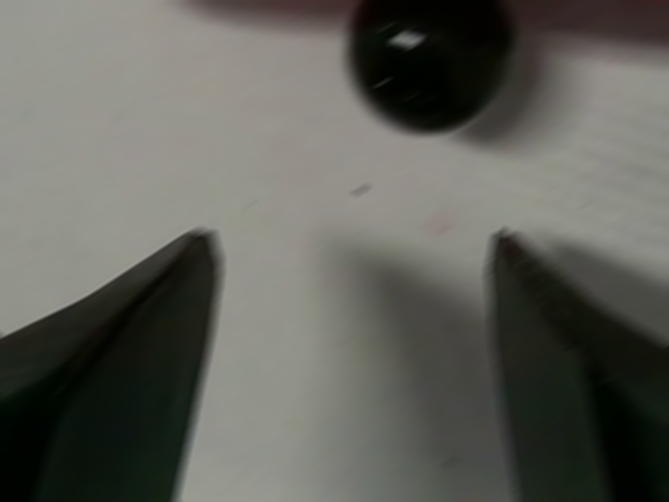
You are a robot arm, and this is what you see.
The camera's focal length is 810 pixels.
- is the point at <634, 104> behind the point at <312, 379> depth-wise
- no
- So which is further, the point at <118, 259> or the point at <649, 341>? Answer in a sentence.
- The point at <118, 259>, it's more distant.
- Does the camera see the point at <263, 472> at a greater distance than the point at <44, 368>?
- yes
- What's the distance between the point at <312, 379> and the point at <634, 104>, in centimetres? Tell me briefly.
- About 10.2 centimeters apart.
